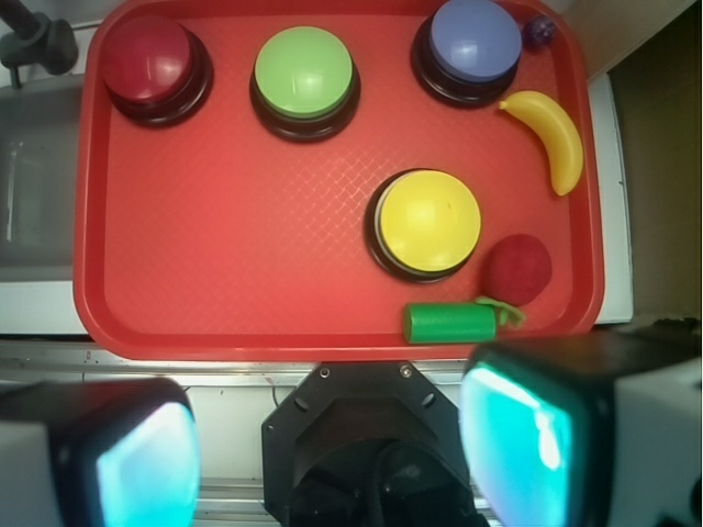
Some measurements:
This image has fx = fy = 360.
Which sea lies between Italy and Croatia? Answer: The Adriatic Sea lies between Italy and Croatia.
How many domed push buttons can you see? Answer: There are four domed push buttons.
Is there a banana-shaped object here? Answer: Yes, a yellow one.
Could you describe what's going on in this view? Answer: A red tray holds domed buttons in red, green, blue and yellow, along with a yellow banana shape, a green cylinder, a round red item with a green top and a small purple object. Two gripper fingers with glowing blue-green surfaces reach in from the bottom, and part of a grey sink is visible on the left.
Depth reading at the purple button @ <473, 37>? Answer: 25 cm.
